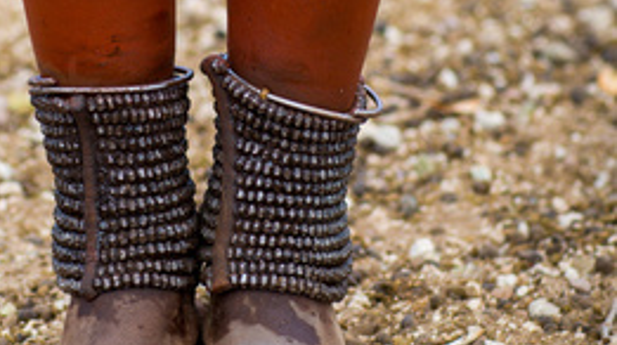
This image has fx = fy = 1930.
### closer one? the spot at pixel [244, 291] / the spot at pixel [537, 138]
The spot at pixel [244, 291].

### How far does the camera sit from the metal beaded anklet seen at [277, 190] (centimetres)?
102.6 centimeters.

### Estimate the camera's range to the spot at pixel [365, 296]. Answer in centimetres.
116.0 centimeters.

### Give me the depth of the spot at pixel [225, 178]. Answer in centimetres.
103.6 centimeters.

### How far does the metal beaded anklet seen at [277, 190] sit from the spot at pixel [537, 138] (centimetres)?
35.9 centimeters.

